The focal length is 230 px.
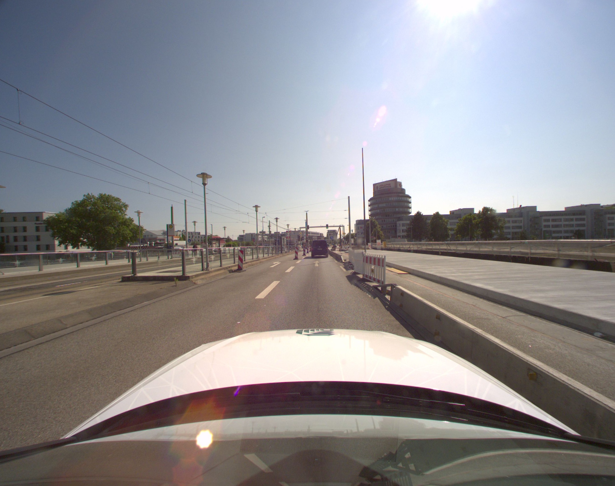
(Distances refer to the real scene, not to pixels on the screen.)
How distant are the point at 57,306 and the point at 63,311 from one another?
1004 millimetres

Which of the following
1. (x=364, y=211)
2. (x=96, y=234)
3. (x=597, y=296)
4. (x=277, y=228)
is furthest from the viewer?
(x=96, y=234)

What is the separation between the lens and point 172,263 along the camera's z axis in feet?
64.3

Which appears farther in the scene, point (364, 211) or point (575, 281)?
point (364, 211)

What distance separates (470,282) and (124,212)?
9339 cm

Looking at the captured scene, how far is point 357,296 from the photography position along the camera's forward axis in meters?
6.39

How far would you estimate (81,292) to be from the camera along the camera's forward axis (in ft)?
22.7

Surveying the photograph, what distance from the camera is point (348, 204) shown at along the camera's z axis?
41308 mm

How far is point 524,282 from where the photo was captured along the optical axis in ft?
22.4

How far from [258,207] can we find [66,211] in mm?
80342

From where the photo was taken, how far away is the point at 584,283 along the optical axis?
6320 millimetres

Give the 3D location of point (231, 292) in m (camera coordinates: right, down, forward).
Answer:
(-2.55, 1.60, 7.33)

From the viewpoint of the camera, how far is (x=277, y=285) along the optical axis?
27.5 feet

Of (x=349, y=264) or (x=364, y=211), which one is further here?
(x=364, y=211)

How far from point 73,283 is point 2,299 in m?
2.72

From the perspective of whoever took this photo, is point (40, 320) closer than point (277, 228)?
Yes

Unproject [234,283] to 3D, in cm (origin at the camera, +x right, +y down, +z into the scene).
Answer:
(-301, 160, 894)

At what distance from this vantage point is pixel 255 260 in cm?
1834

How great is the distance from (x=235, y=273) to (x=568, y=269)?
14.3 meters

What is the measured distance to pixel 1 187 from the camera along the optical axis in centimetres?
1169

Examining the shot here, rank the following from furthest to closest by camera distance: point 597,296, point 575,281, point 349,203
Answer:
point 349,203, point 575,281, point 597,296

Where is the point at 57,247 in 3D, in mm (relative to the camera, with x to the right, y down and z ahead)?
(-79769, 1882, 72037)

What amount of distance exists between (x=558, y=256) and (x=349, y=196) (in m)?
32.3
